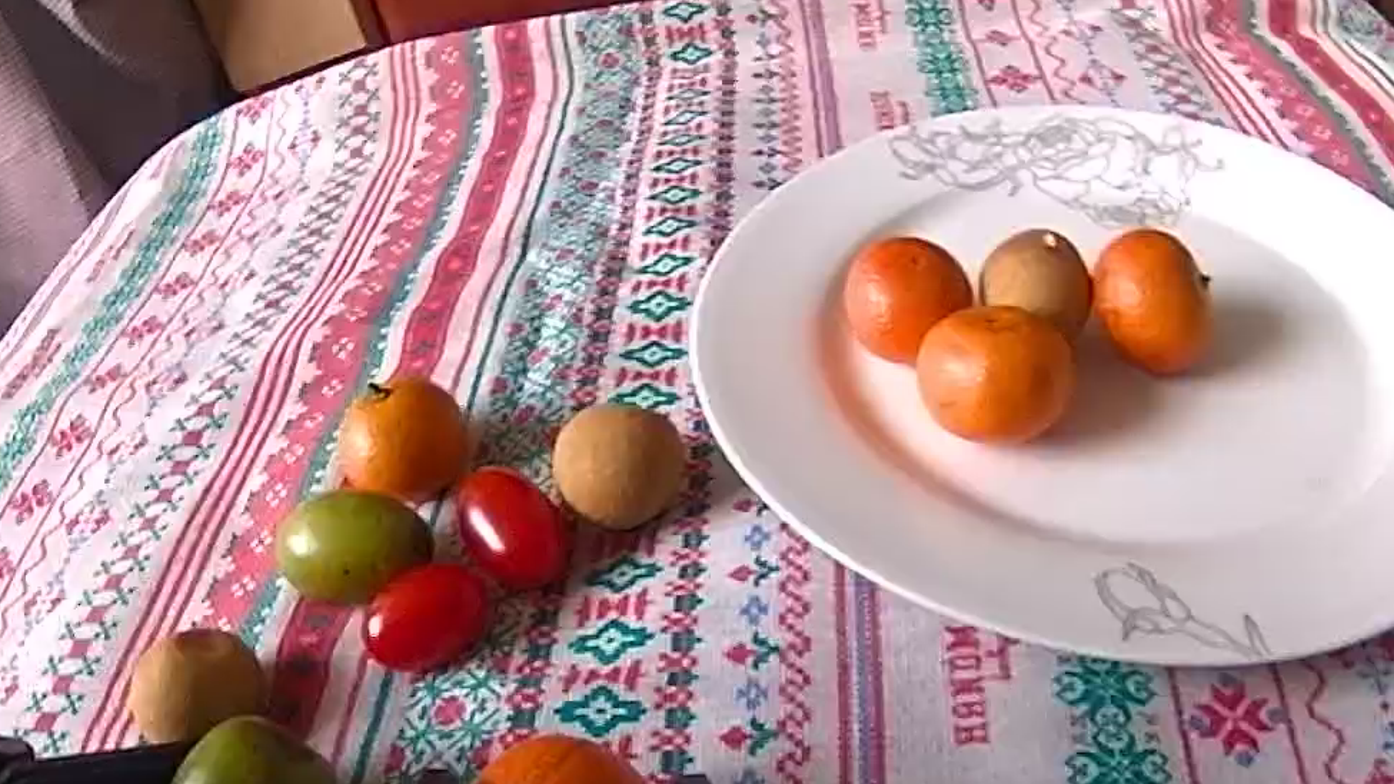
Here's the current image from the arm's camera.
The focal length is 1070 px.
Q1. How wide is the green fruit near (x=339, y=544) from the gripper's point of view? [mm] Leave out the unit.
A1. 32

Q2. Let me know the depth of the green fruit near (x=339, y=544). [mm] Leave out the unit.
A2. 231

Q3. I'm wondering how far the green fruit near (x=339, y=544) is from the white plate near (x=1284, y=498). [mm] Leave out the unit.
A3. 207

